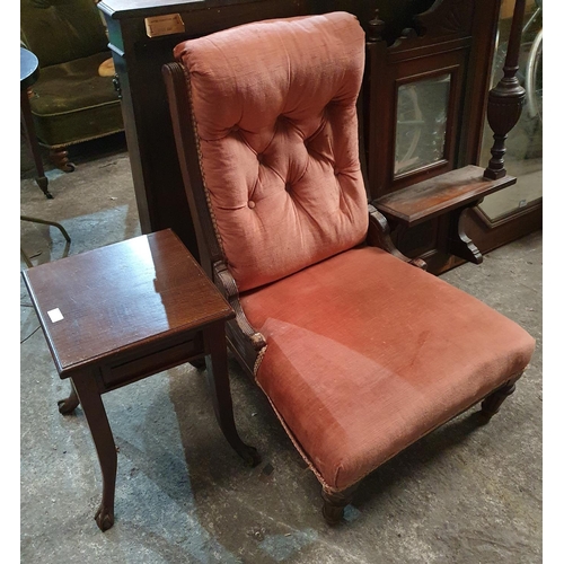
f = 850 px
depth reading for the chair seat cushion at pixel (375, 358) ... 1.69 m
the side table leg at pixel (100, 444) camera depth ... 1.66 m
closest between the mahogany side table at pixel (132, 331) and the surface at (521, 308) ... The mahogany side table at pixel (132, 331)
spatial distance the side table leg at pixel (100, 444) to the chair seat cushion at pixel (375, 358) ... 0.56 m
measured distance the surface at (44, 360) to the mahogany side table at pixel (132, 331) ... 0.74 m
